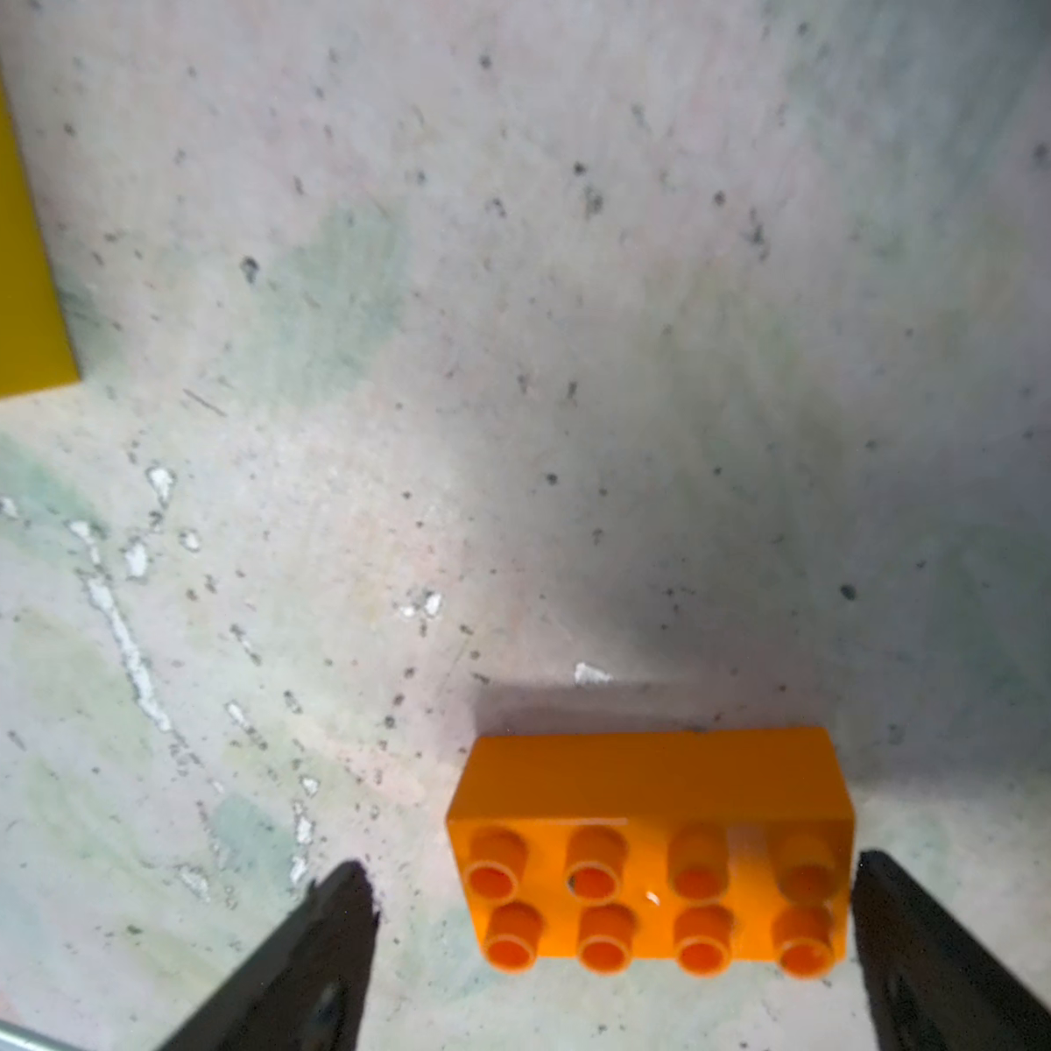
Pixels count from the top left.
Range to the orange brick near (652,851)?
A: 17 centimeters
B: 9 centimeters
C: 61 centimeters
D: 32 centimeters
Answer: B
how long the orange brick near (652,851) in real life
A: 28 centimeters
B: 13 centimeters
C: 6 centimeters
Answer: C
